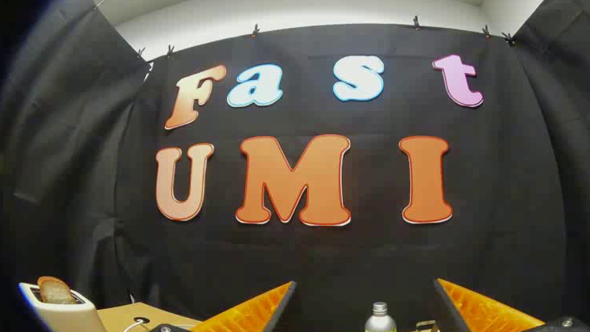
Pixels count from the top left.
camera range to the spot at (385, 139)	31 inches
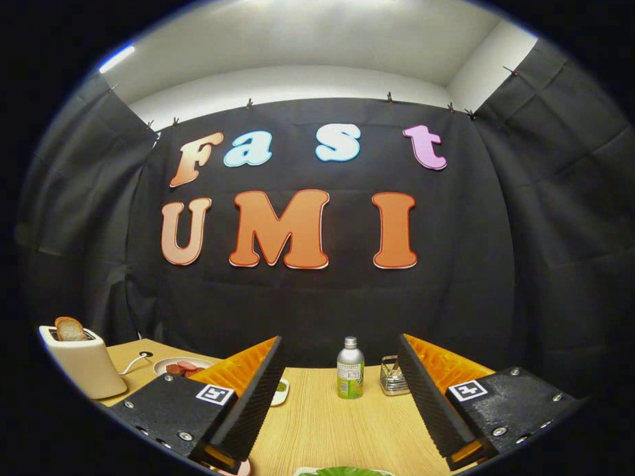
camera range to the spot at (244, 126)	39 inches
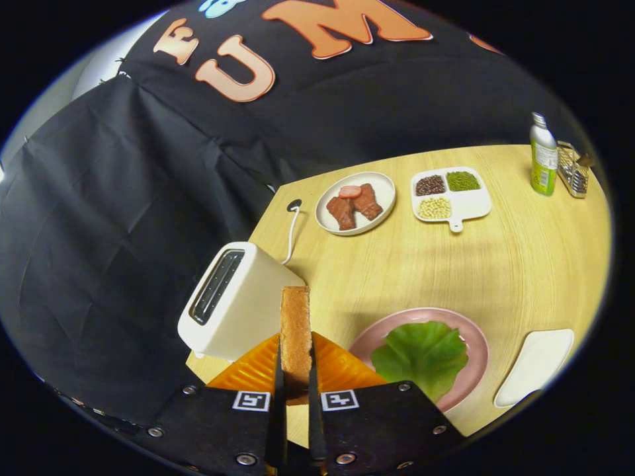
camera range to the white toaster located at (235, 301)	11 inches
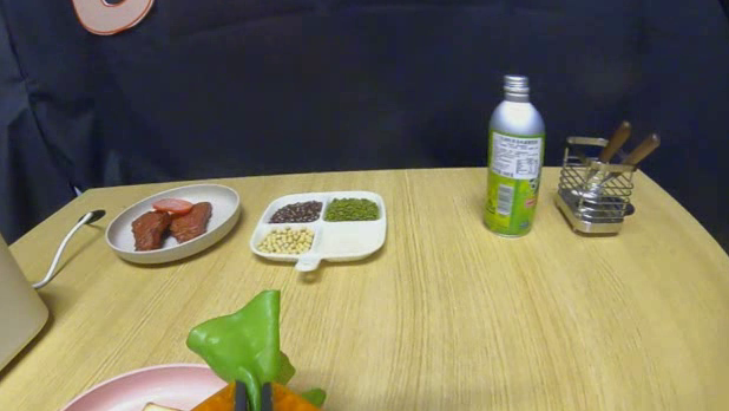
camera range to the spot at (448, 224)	19 inches
